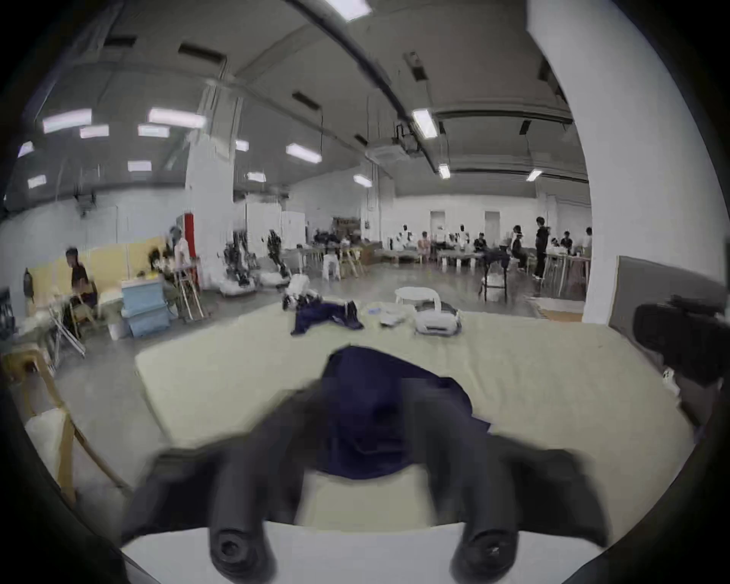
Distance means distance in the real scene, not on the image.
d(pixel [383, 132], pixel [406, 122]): 2.6 metres
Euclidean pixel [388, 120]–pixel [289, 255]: 5.1 metres
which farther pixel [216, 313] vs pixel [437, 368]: Pixel [216, 313]
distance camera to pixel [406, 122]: 3.8 metres
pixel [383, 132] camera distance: 5.9 metres
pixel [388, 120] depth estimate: 5.3 metres
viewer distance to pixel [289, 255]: 5.1 metres
